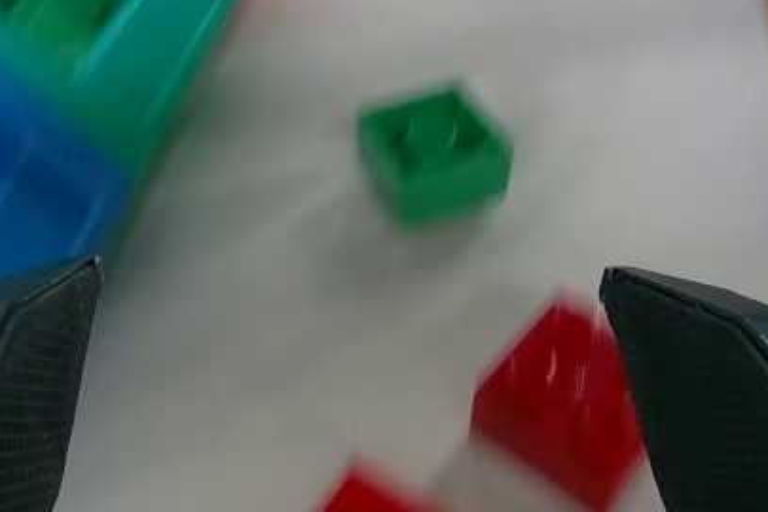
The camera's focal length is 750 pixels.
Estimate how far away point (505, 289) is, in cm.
19.7
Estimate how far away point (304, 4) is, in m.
0.302
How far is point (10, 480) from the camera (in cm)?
7.1
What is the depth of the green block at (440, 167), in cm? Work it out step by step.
Actual size ~ 3.6 cm
Edge pixels: (419, 94), (456, 219)
Size in the image = sqrt((456 - 419)**2 + (219 - 94)**2) = 130 px
Depth = focal length * actual size / size in the image = 750 * 3.6 / 130 = 20.8 cm
